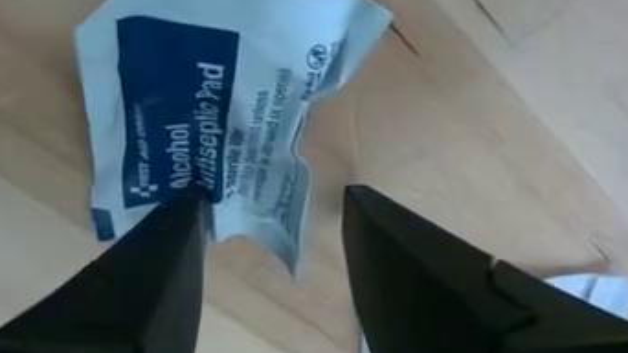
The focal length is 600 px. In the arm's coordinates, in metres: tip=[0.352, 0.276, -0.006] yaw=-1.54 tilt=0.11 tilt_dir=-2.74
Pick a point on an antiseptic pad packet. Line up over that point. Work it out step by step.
Antiseptic pad packet: pixel (215, 129)
Going straight down, the gripper lands at: (286, 218)
Error right in the picture: about -0.012 m
Error up in the picture: about 0.020 m
Picture right, in the arm's axes = (cos(yaw), sin(yaw)) = (cos(-1.54), sin(-1.54)) = (0.031, -1.000)
Picture up, in the arm's axes = (-sin(yaw), cos(yaw)) = (1.000, 0.031)
Move = error right * picture right + error up * picture up = -0.012 * (0.031, -1.000) + 0.020 * (1.000, 0.031) = (0.020, 0.013) m
Goal = tip + move = (0.352, 0.276) + (0.020, 0.013) = (0.372, 0.289) m
Length of the move = sqrt(0.020^2 + 0.013^2) = 0.024 m
Lined up already (within 0.02 m)? 0.024 >= 0.02, so no
